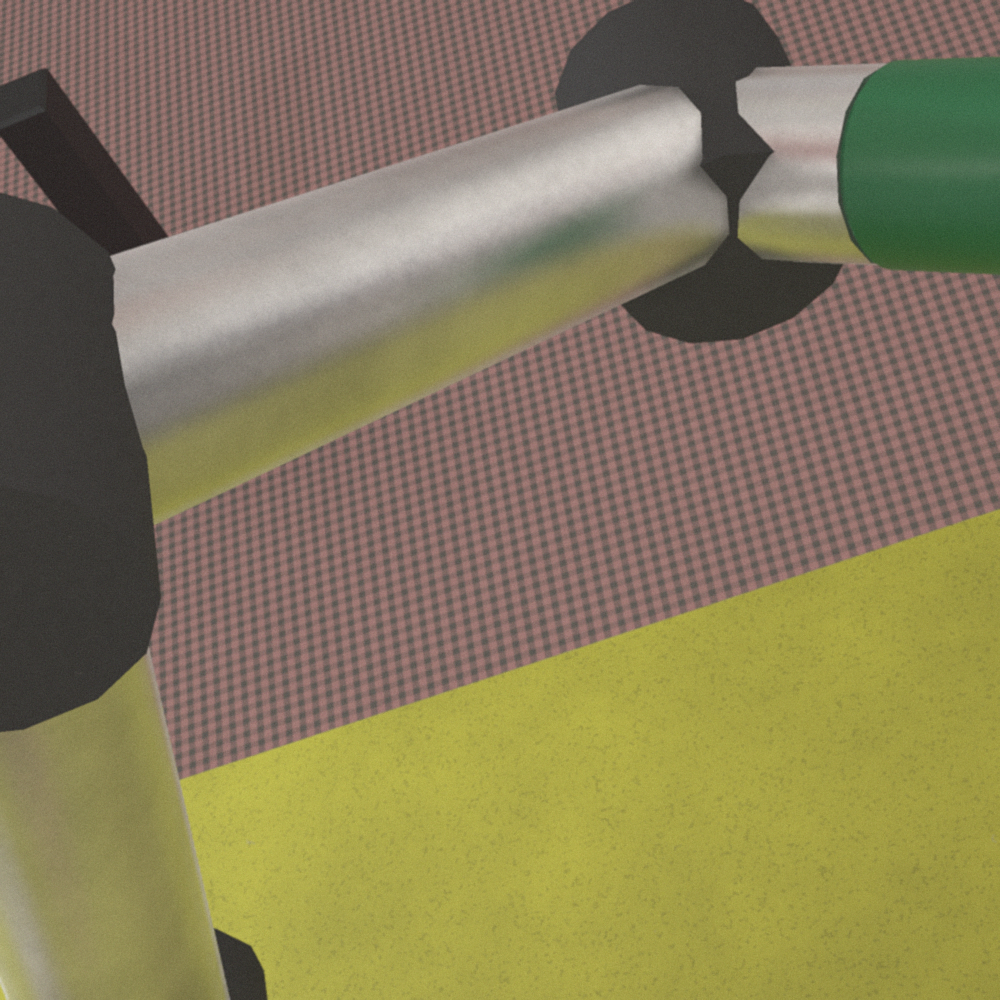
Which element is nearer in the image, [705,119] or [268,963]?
[705,119]

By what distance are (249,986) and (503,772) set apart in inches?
7.36

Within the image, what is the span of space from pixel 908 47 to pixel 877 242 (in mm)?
1547

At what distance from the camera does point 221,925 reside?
2.715ft

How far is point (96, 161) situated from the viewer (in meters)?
1.827

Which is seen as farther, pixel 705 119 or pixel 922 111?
pixel 705 119

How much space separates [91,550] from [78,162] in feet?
4.807

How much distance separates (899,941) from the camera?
0.719m

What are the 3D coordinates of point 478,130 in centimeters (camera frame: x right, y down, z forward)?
(-2.3, -39.9, 223.4)

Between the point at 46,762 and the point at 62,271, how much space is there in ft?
0.366

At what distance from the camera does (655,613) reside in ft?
5.839

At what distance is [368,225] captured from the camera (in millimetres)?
498

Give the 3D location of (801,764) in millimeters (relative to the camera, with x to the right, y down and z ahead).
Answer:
(113, 99, 773)

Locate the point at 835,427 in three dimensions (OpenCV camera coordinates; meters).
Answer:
(0.296, -0.064, 1.825)

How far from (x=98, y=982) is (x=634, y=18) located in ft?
1.101

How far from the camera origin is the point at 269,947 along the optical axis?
0.813 meters

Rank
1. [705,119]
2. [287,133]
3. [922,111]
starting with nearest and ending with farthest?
[922,111]
[705,119]
[287,133]

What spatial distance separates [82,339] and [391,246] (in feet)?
0.345

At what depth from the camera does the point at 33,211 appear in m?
0.430

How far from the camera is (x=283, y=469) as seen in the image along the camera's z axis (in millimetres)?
2045

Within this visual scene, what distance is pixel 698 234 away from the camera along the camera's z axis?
2.001ft

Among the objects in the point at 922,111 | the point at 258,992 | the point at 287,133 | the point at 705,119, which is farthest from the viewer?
the point at 287,133
